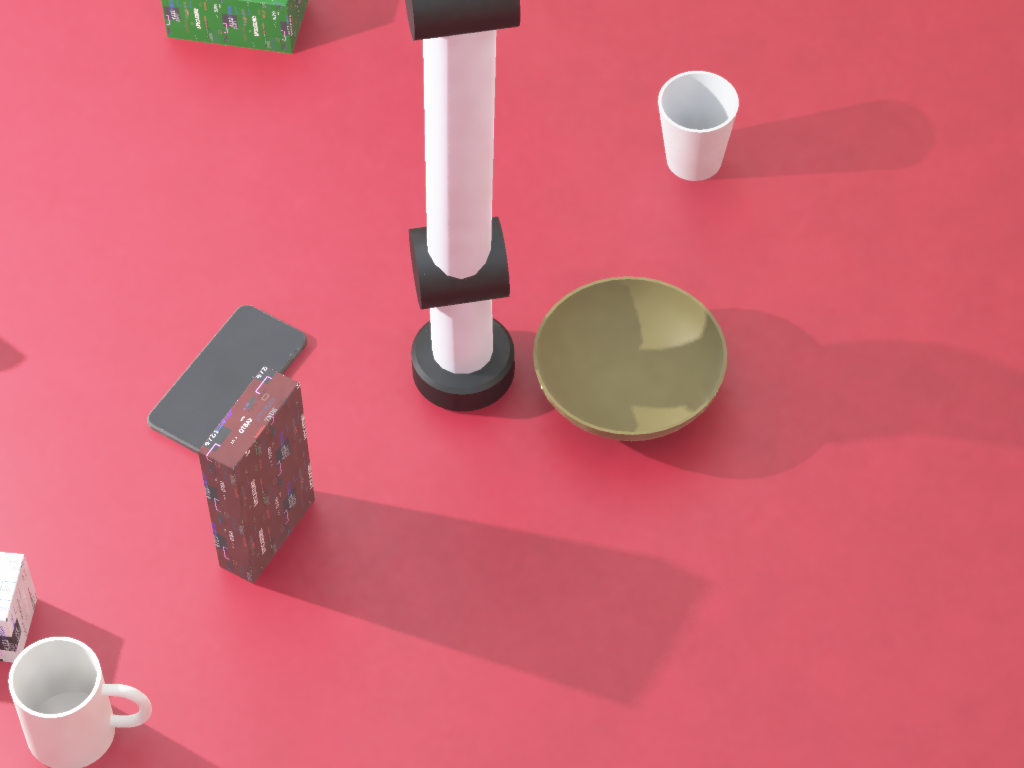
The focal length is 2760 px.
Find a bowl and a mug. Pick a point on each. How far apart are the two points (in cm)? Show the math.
Bowl: at (630, 358), depth: about 249.2 cm
Mug: at (68, 703), depth: about 229.7 cm
Gap in the image plane: about 55.7 cm
Depth gap = 249.2 - 229.7 = 19.5 cm
Total distance = sqrt(gap in the image plane^2 + depth gap^2) = sqrt(55.7^2 + 19.5^2) = 59.0 cm
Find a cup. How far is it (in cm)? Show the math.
Position in the image: (696, 122)
Opposite edges: (676, 174), (707, 72)
Span in the image = sqrt((707 - 676)^2 + (174 - 72)^2) = 107 px
Real span: about 10.0 cm
Distance = focal length * real span / span in the image = 2760 * 10.0 / 107 = 257.9 cm
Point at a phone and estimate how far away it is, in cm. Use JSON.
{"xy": [224, 375], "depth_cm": 248.0}
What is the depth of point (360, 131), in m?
2.652
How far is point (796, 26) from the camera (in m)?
2.724
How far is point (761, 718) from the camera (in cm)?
228.7
